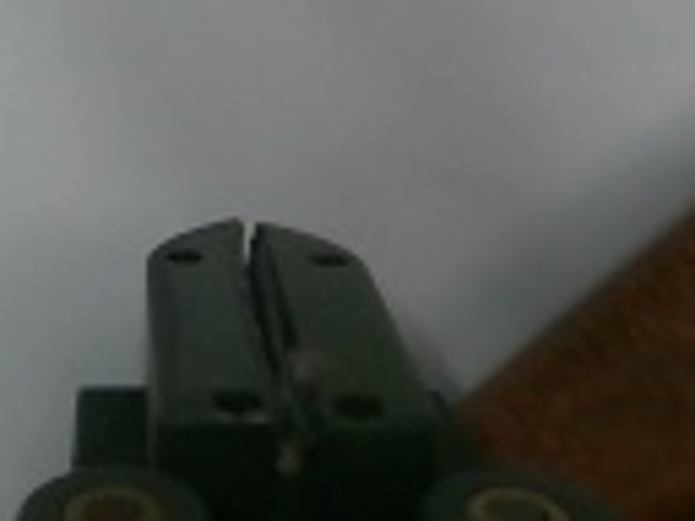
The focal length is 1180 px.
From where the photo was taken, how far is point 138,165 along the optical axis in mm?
115

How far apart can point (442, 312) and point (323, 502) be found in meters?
0.05

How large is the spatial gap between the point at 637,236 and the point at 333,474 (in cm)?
6.5

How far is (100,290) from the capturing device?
0.11 m

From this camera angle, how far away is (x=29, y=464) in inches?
4.26

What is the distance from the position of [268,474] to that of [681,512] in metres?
0.04

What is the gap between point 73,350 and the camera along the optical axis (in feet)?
0.36

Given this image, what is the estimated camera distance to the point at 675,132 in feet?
0.43

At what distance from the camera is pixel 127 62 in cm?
11.6

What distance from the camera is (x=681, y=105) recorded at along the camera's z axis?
132 mm

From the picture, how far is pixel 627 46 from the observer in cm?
13.2

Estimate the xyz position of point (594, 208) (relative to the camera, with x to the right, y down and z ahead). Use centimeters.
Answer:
(2.4, -0.5, 12.8)

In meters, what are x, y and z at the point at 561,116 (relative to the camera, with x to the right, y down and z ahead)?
(0.021, -0.015, 0.128)

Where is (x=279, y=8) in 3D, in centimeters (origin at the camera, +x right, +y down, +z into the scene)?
(-0.7, -2.6, 12.1)

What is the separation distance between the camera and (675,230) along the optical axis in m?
0.13
